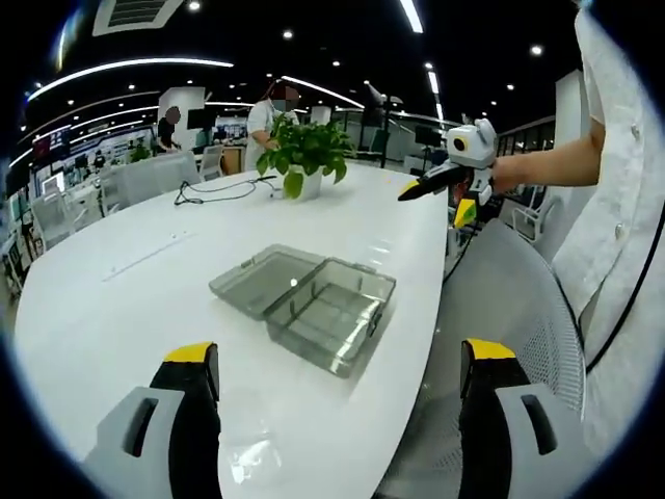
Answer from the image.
Q: Relative to the camera, is pixel (451, 327) nearer than pixel (514, 198)?
A: Yep
Q: I'd like to know the distance between pixel (369, 413) and pixel (269, 421). (in mm) Digits only.
A: 99
Q: So how far away from us is pixel (269, 421) in this picture? (in mm) Digits only.
A: 154
